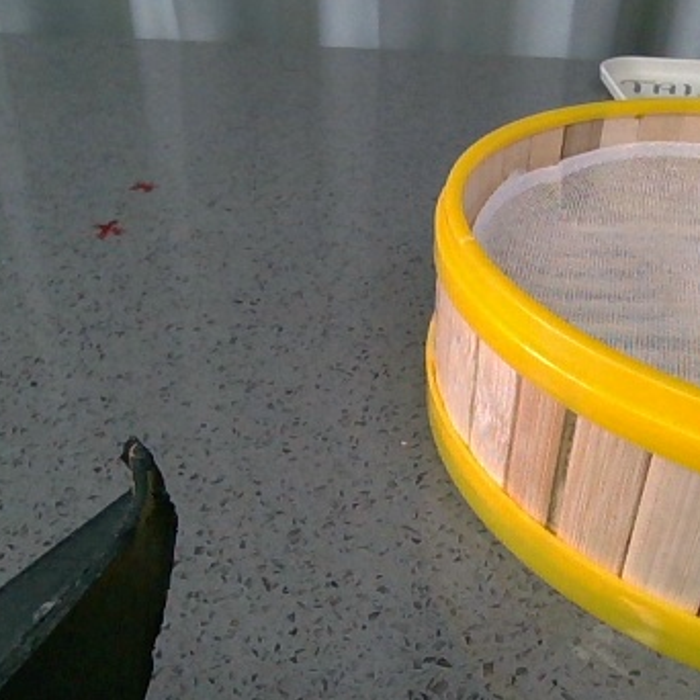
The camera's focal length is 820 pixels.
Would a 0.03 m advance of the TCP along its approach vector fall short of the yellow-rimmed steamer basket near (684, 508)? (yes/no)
yes
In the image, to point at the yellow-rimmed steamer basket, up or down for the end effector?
down
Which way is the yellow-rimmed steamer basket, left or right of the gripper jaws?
right
